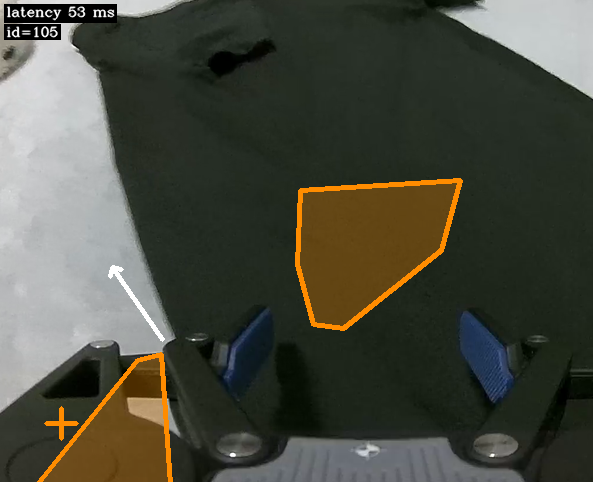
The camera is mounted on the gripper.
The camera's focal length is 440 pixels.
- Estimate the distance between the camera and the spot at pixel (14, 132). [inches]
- 13.2 inches
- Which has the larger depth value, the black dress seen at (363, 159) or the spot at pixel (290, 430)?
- The black dress seen at (363, 159)
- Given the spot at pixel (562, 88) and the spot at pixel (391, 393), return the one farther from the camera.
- The spot at pixel (562, 88)
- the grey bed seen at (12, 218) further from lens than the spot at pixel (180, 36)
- No
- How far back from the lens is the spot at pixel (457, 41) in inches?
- 12.9 inches
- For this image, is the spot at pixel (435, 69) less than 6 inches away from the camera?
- No
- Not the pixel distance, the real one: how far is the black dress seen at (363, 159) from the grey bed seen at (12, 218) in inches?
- 9.8 inches
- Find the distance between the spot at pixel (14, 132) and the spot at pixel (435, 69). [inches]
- 14.8 inches
